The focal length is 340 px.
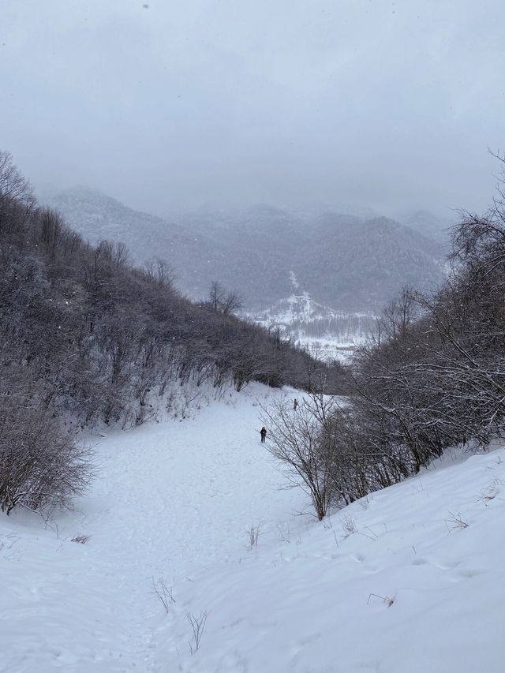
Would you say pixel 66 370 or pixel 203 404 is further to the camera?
pixel 203 404

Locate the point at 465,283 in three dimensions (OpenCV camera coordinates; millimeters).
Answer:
(5699, -1412, 9070)

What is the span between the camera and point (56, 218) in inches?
1785

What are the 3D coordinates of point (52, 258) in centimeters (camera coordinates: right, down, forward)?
(-2002, -782, 3400)

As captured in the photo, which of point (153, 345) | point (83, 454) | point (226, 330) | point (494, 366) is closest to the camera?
point (494, 366)

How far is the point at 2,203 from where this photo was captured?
32656 mm

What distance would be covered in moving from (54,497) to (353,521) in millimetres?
10254

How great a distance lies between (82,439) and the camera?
2402cm

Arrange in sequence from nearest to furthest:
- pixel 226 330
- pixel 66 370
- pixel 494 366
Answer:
1. pixel 494 366
2. pixel 66 370
3. pixel 226 330

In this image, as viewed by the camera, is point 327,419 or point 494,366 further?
point 327,419

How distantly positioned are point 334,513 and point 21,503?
9.45m

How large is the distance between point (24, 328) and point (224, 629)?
25873 millimetres

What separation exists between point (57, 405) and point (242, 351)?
22.9 meters

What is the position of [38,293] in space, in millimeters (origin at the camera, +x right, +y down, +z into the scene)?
(-16525, -3287, 26203)

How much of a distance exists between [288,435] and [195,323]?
30942 millimetres

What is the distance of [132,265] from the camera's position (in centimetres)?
5678

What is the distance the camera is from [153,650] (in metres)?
5.04

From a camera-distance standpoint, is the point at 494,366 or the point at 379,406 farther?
the point at 379,406

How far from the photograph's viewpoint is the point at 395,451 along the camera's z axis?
1035cm

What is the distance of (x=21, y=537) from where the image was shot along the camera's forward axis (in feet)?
25.4

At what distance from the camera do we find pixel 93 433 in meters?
25.3

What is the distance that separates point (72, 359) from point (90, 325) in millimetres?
5728

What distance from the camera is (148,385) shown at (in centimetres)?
3106
